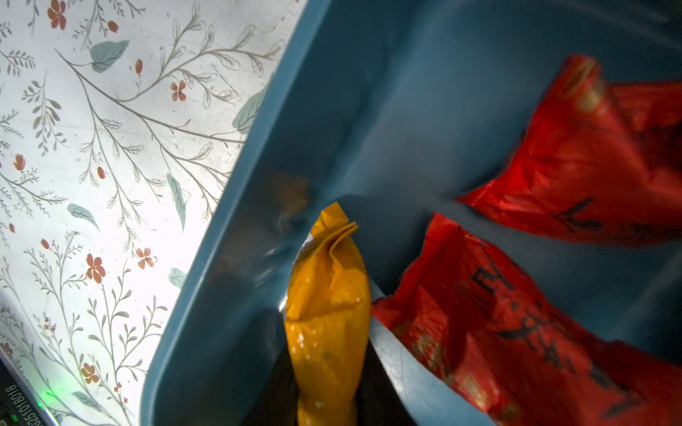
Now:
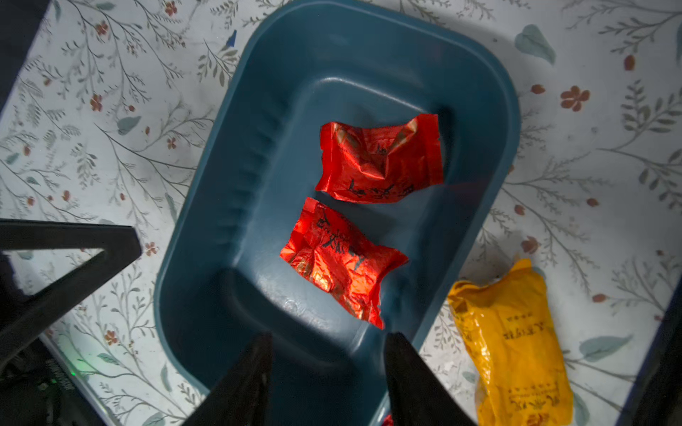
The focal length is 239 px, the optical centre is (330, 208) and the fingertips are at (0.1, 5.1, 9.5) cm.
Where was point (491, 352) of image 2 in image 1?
out of view
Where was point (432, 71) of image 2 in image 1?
out of view
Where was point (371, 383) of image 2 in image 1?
out of view
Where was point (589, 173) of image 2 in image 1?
out of view
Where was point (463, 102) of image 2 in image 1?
out of view
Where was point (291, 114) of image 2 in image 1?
[409, 47]
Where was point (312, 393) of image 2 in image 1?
out of view
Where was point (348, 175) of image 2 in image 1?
[579, 187]
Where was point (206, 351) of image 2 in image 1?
out of view
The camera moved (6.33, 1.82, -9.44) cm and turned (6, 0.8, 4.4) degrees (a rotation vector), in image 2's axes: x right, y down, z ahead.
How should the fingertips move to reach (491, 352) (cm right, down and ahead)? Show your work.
Match in image 1: out of view, so can't triangulate
Depth: about 14.1 cm
Right of the camera: about 9.5 cm
Down from the camera: about 7.9 cm
Offset = (right, down, depth) - fingertips = (9.5, 7.9, 14.1) - (0.1, 5.1, 9.5) = (9.4, 2.8, 4.6) cm
Between the fingers? no
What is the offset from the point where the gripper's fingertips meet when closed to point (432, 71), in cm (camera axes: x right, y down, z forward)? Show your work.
Match in image 1: out of view, so can't triangulate
Depth: about 15.5 cm
Right of the camera: about 6.6 cm
Down from the camera: about -8.3 cm
Offset = (right, down, depth) - fingertips = (6.6, -8.3, 15.5) - (0.1, 5.1, 9.5) = (6.5, -13.4, 6.0) cm
Between the fingers? no
